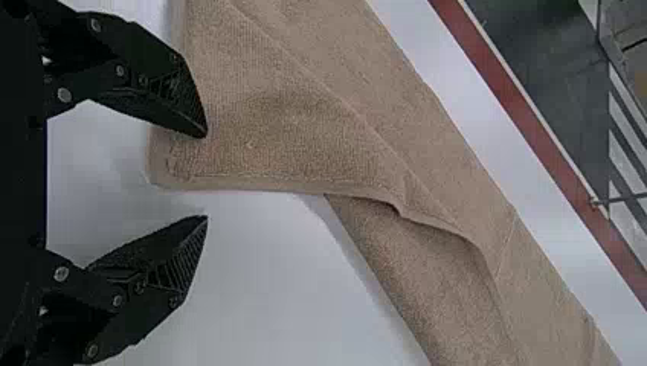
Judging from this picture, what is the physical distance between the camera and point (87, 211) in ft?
0.539

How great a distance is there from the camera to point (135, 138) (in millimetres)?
186

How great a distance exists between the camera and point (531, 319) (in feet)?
1.161

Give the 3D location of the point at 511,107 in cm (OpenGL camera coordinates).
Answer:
(144.5, 57.1, -252.0)

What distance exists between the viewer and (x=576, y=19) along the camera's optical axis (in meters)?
4.518

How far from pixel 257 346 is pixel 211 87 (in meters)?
0.165

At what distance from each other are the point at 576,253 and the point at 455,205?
281mm

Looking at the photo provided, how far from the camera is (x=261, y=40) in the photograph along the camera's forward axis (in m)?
0.245

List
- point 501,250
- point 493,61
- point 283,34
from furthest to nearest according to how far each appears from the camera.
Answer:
1. point 493,61
2. point 501,250
3. point 283,34

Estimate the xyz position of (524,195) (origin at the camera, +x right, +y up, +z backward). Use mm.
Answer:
(260, -19, -426)

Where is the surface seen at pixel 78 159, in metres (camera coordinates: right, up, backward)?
(-0.126, 0.012, -0.168)

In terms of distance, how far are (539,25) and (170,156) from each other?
14.625 ft

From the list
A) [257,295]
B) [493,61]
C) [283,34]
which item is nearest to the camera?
[257,295]

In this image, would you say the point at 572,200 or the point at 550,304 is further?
the point at 572,200

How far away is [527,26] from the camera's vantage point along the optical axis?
10.767 feet

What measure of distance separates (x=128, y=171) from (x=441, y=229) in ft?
0.819

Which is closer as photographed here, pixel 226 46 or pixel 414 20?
pixel 226 46

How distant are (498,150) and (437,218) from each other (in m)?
0.189

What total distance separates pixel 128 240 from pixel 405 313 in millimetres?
196

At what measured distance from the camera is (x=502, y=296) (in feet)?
1.084

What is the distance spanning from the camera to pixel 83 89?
0.366 feet

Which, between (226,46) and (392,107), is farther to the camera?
(392,107)

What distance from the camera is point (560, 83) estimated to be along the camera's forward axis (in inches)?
131.75
